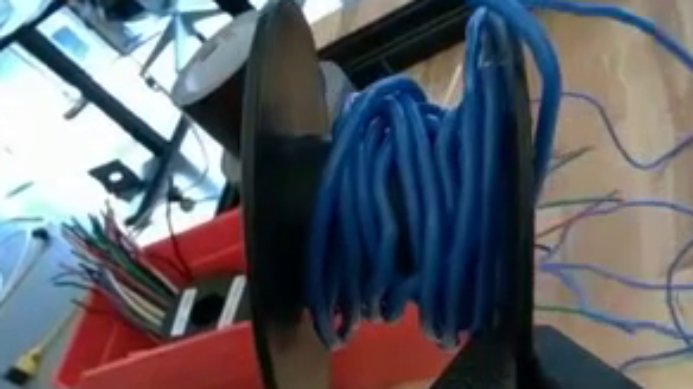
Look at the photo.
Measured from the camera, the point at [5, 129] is 3.86 metres away.
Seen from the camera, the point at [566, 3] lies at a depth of 0.59 metres.
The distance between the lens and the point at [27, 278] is 3.23 metres.
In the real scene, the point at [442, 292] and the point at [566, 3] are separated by 0.53 metres, point to point.
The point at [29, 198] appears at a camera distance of 3.73 metres.
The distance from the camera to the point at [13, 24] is 2.47 metres.
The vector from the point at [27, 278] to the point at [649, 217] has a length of 3.17 metres.
